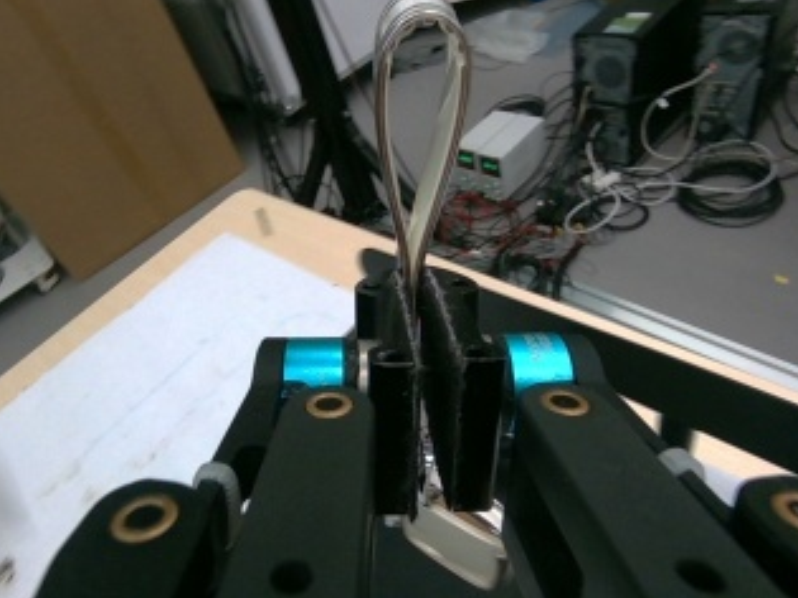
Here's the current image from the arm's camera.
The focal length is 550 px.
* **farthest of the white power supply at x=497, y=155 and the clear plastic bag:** the clear plastic bag
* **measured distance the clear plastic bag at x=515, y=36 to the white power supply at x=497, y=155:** 95 centimeters
